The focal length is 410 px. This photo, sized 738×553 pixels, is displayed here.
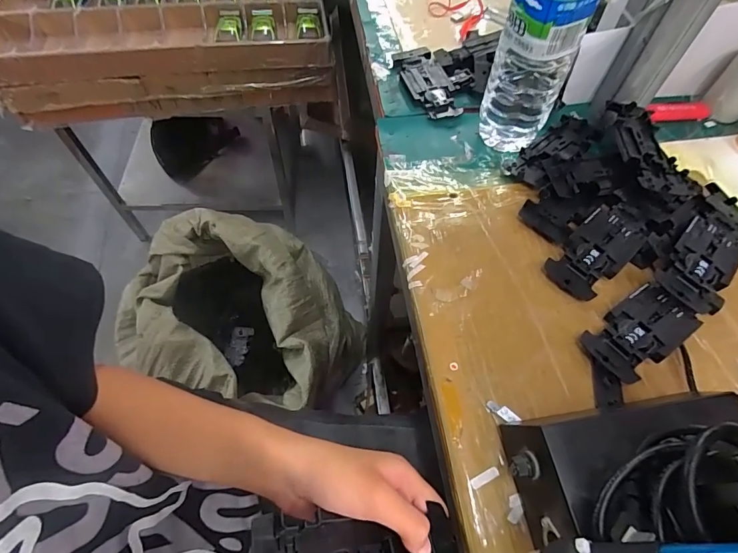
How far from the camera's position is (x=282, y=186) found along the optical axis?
1.48 metres

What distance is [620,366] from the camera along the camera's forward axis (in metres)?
0.30

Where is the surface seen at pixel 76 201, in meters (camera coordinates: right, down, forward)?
(-0.966, -0.248, 1.354)

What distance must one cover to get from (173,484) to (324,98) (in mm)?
820

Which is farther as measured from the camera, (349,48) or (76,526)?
(349,48)

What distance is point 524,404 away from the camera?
29.7 cm

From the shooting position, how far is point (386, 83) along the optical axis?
0.47 meters

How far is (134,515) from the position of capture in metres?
0.30

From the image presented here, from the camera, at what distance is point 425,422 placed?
1.534 feet

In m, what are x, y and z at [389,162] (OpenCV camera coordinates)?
(0.021, -0.116, 0.418)

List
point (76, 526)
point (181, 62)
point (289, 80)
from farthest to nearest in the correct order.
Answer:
point (289, 80) > point (181, 62) > point (76, 526)

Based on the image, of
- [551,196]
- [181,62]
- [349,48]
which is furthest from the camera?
[349,48]

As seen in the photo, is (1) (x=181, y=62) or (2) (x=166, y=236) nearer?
(2) (x=166, y=236)

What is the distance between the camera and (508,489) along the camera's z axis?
0.877 ft

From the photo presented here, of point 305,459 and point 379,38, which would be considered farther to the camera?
point 379,38

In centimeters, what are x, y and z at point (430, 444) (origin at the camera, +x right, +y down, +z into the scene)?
(6.7, 18.5, 45.4)

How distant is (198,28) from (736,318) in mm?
972

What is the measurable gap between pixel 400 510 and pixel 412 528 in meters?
0.01

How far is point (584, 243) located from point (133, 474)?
15.12 inches

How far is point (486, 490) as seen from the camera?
0.27 meters

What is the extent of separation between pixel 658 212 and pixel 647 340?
13.4 cm

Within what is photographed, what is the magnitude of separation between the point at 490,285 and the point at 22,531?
13.25 inches

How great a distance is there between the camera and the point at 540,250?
1.184 feet
